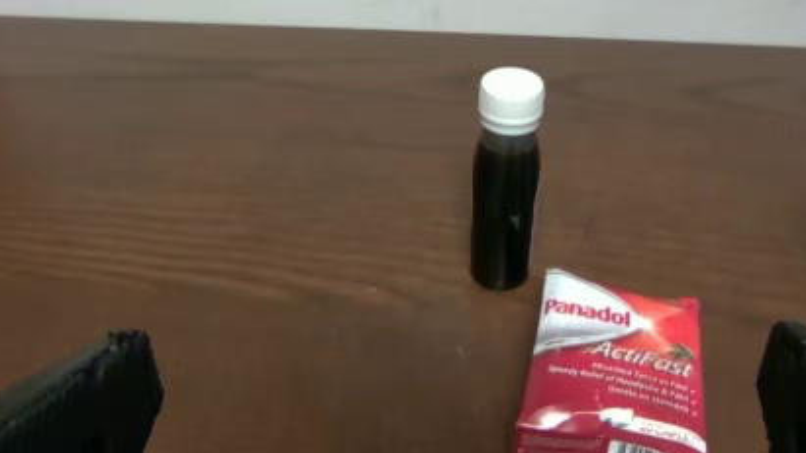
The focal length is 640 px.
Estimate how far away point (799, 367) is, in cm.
8.5
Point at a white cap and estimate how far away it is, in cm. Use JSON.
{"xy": [510, 89], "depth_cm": 28.7}
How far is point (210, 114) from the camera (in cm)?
48.8
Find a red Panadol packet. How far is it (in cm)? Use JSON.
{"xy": [610, 422], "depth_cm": 23.2}
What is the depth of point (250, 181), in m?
0.414
